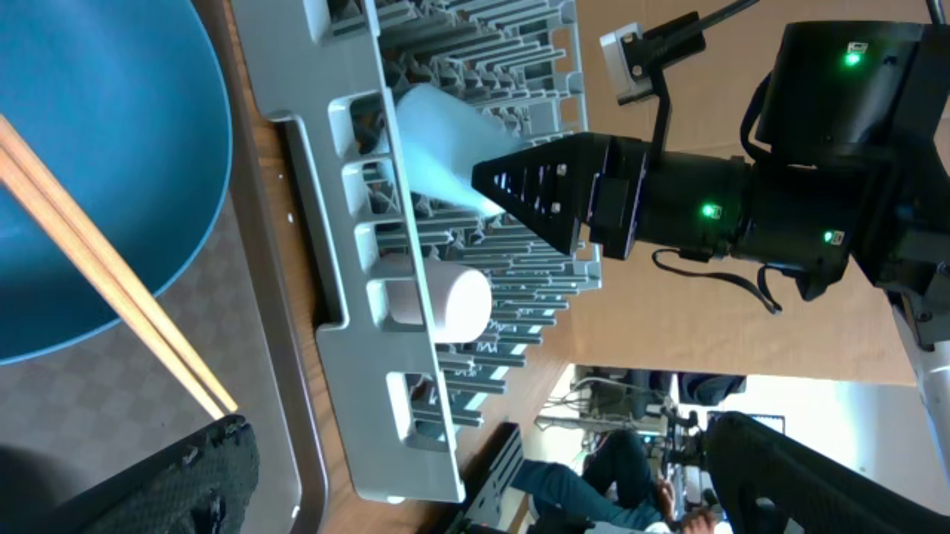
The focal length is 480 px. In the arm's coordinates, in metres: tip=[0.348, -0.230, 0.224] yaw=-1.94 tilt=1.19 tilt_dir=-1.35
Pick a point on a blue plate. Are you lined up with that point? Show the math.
Blue plate: at (113, 95)
Spot straight below the gripper: left of the image
Offset right in the image: about 0.037 m
Offset up in the image: about 0.129 m
Image right, in the arm's axes = (cos(yaw), sin(yaw)) = (cos(-1.94), sin(-1.94)) = (-0.361, -0.933)
Image up, in the arm's axes = (-sin(yaw), cos(yaw)) = (0.933, -0.361)
Move = offset right * image right + offset up * image up = 0.037 * (-0.361, -0.933) + 0.129 * (0.933, -0.361) = (0.107, -0.081) m
Target = tip + move = (0.348, -0.230) + (0.107, -0.081) = (0.455, -0.311) m
Length of the move = sqrt(0.107^2 + (-0.081)^2) = 0.134 m
Lined up (within 0.02 m)? 0.134 >= 0.02, so no
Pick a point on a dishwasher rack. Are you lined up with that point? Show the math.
Dishwasher rack: at (337, 54)
Spot straight below the gripper: left of the image
Offset right in the image: about 0.122 m
Offset up in the image: about 0.178 m
Image right, in the arm's axes = (cos(yaw), sin(yaw)) = (cos(-1.94), sin(-1.94)) = (-0.361, -0.933)
Image up, in the arm's axes = (-sin(yaw), cos(yaw)) = (0.933, -0.361)
Move = offset right * image right + offset up * image up = 0.122 * (-0.361, -0.933) + 0.178 * (0.933, -0.361) = (0.122, -0.178) m
Target = tip + move = (0.348, -0.230) + (0.122, -0.178) = (0.470, -0.408) m
Length of the move = sqrt(0.122^2 + (-0.178)^2) = 0.216 m
Lined up (within 0.02 m)? 0.216 >= 0.02, so no
